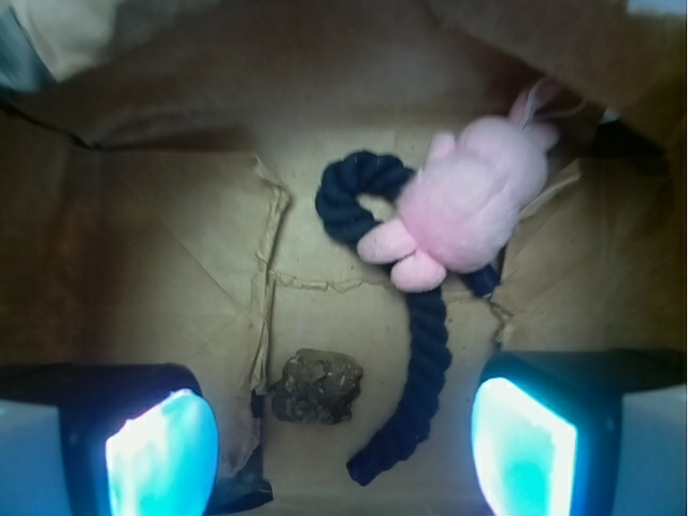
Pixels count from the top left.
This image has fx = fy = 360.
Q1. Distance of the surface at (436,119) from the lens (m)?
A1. Its depth is about 0.158 m.

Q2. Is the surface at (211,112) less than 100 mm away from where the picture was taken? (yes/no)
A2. no

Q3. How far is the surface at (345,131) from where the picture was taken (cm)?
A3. Looks like 16.2 cm.

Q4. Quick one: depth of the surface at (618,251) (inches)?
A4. Roughly 5.9 in.

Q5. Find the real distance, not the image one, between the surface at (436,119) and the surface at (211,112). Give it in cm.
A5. Approximately 10.3 cm.

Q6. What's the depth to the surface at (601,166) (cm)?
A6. It's about 14.9 cm away.

